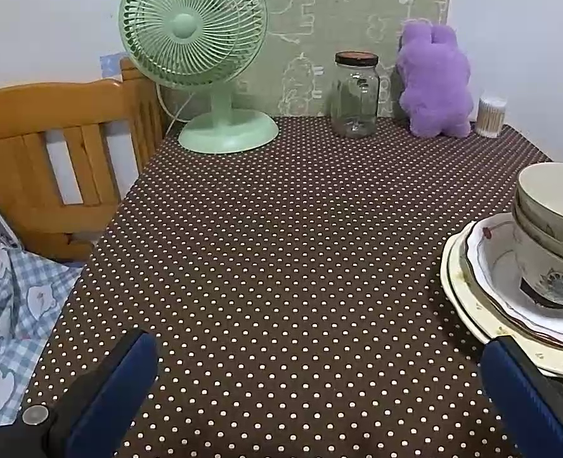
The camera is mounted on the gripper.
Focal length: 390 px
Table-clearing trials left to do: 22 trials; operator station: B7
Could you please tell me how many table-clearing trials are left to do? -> There are 22 trials left to do.
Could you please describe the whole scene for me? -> A table covered with a dark brown, white-dotted cloth fills most of the view, with a light green fan, a glass jar, a purple plush toy and a small container of thin sticks along its far side. Stacked plates and bowls sit at the right, and a wooden slatted piece of furniture and blue checked fabric are at the left. Two dark blue gripper fingers reach in from the lower corners.
Between the purple plush toy at pixel (434,82) and the point at pixel (345,25), what's the distance (m)? A rough figure will do. -> Around 0.20 metres, point to point.
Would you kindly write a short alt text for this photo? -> A robot gripper's view of a polka-dot covered table with a fan, a jar, a plush toy and stacked dishes.
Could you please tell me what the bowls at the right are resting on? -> The bowls are stacked on top of the plates.
the depth at the point at (283,257) (m)? A rough figure will do. -> Maybe 0.39 metres.
